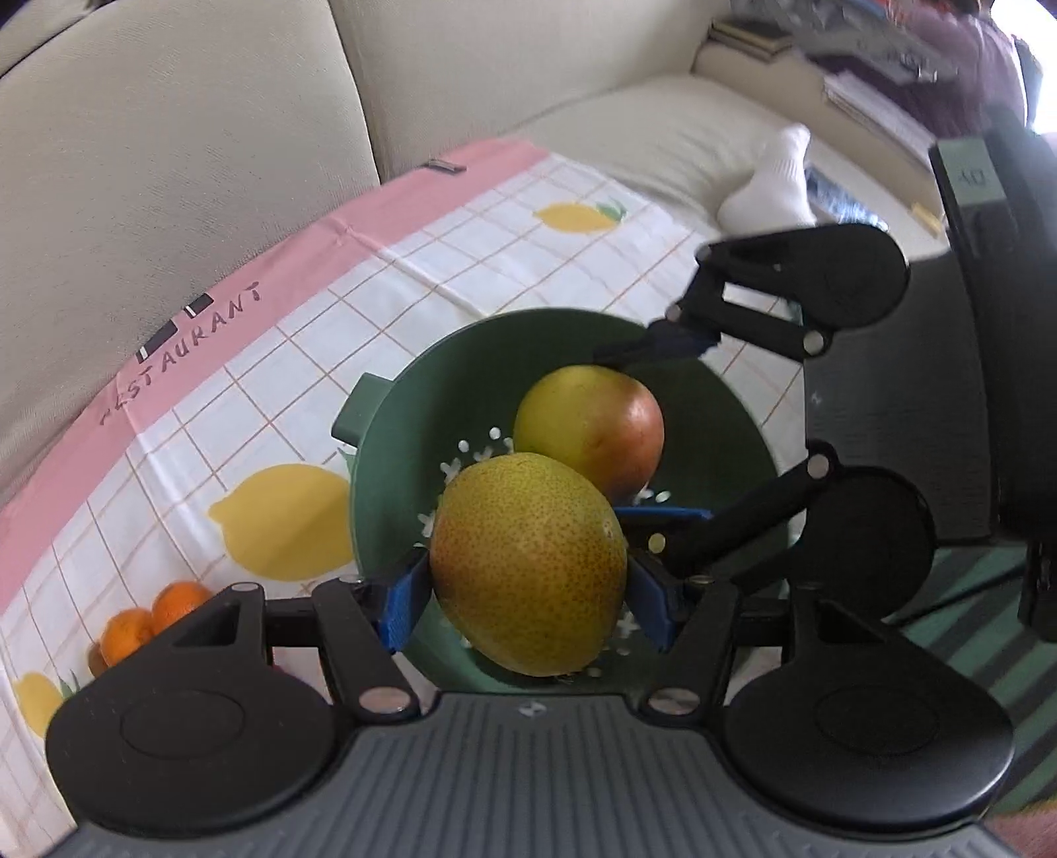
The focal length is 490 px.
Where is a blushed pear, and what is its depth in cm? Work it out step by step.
Position in the image: (588, 429)
Edges: (529, 389), (659, 461)
Span in the image = sqrt((659 - 529)**2 + (461 - 389)**2) = 149 px
Physical span ~ 6.7 cm
Depth = focal length * physical span / span in the image = 490 * 6.7 / 149 = 22.0 cm
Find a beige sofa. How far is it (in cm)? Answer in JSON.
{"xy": [166, 165], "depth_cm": 27.3}
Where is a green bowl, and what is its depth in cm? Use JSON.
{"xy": [397, 462], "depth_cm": 22.8}
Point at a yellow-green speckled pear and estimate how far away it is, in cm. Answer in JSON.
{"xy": [529, 561], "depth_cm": 11.9}
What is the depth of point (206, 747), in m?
0.043
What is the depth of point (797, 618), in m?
0.079
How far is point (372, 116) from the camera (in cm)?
40.5
